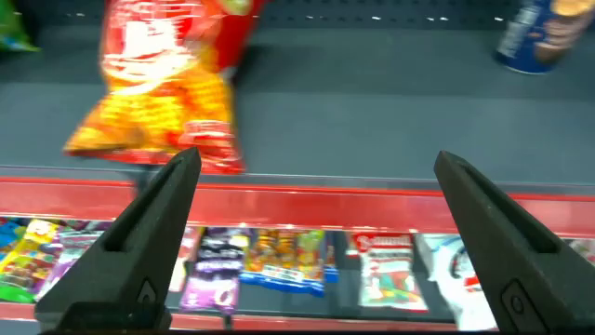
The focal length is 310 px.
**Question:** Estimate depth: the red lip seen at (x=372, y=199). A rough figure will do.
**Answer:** 249 millimetres

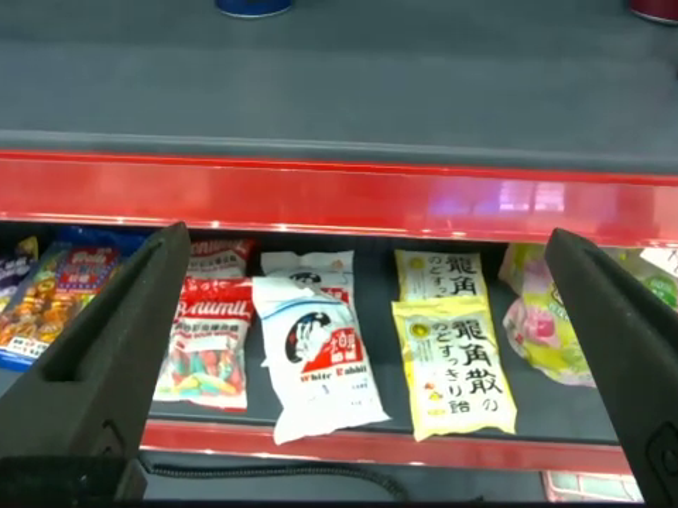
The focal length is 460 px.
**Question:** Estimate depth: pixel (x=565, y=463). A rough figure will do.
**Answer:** 523 millimetres

